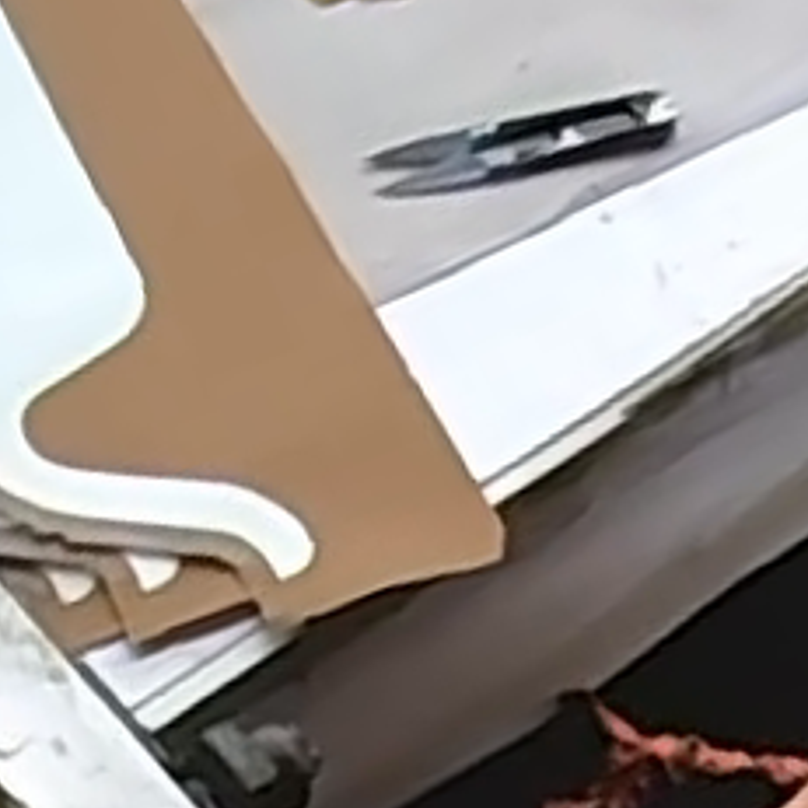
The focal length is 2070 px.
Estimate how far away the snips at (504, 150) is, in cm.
64.1
